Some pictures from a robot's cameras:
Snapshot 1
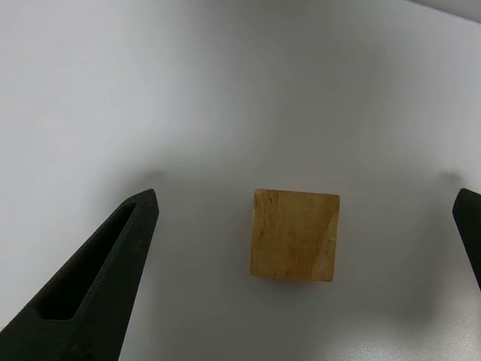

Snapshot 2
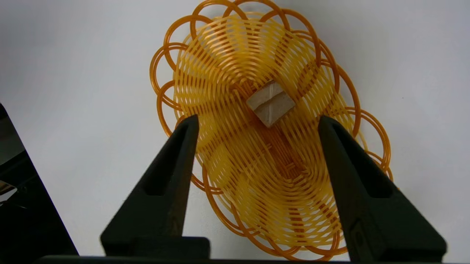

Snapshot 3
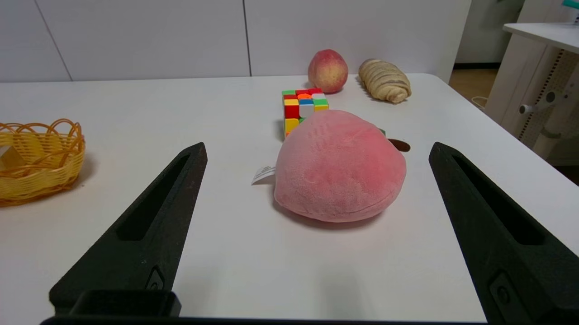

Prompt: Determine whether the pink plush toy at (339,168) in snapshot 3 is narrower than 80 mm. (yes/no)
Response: No

